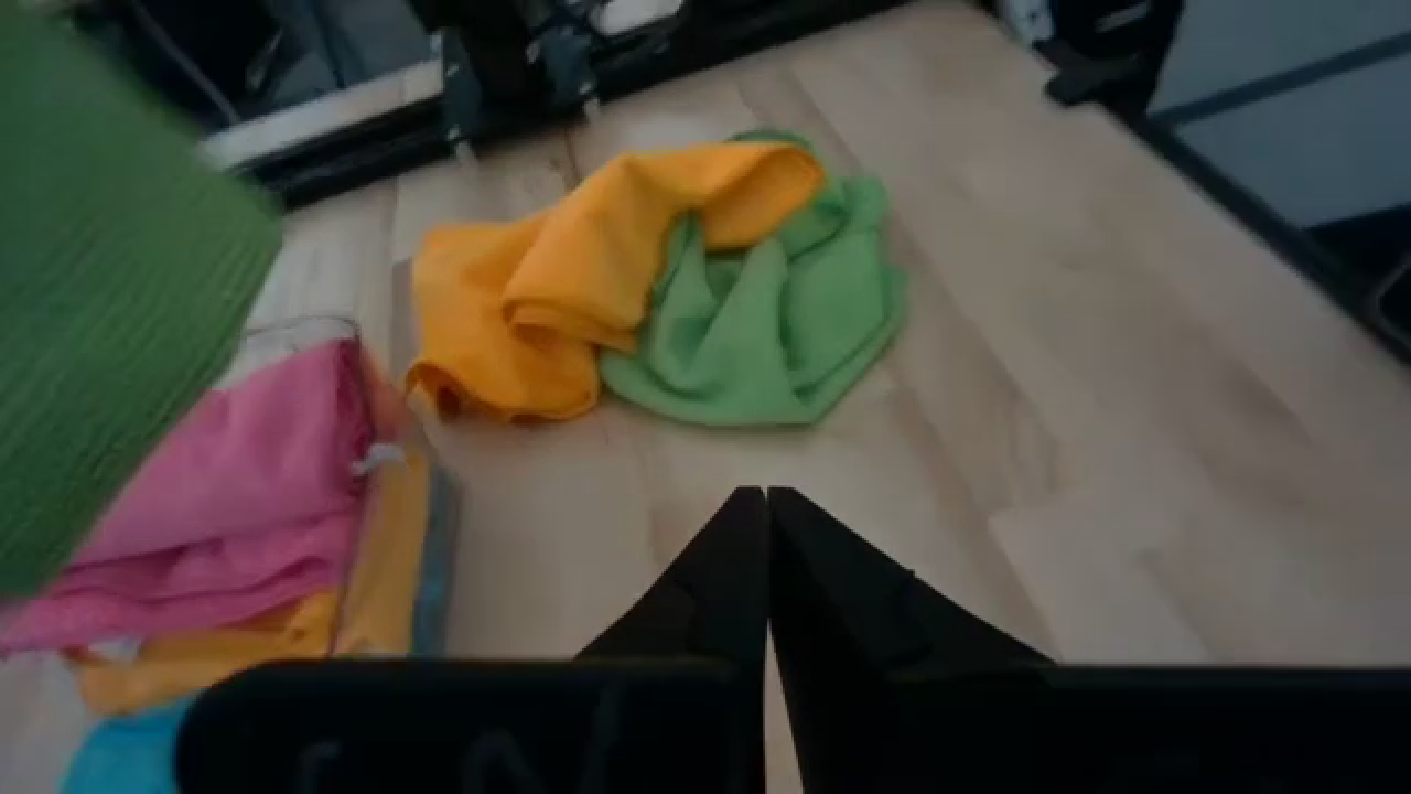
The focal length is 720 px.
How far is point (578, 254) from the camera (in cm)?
35.3
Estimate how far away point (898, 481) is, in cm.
32.4
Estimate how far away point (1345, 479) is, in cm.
28.5
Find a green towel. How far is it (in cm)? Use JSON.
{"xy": [772, 323], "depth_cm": 34.5}
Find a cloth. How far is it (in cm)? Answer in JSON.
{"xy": [532, 287], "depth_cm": 34.8}
